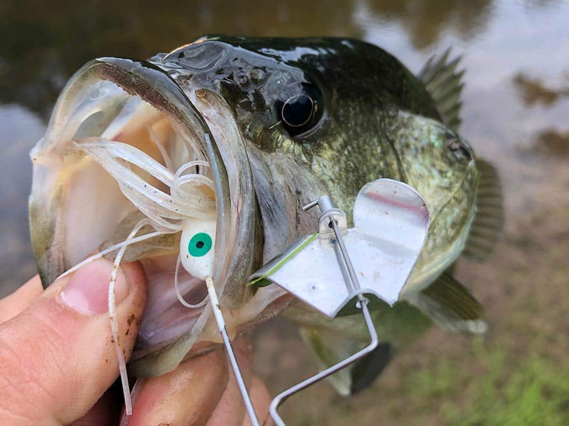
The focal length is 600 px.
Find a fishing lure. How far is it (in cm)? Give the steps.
Position in the image: (158, 212)
Opposite edges: (130, 412), (148, 128)
Size in the image = √((148 - 130)² + (412 - 128)²) = 285 px
Actual size ≈ 7.8 cm
Depth = focal length × actual size / size in the image = 600 × 7.8 / 285 = 16.4 cm
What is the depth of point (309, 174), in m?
0.180
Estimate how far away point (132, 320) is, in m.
0.169
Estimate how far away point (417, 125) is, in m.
0.234
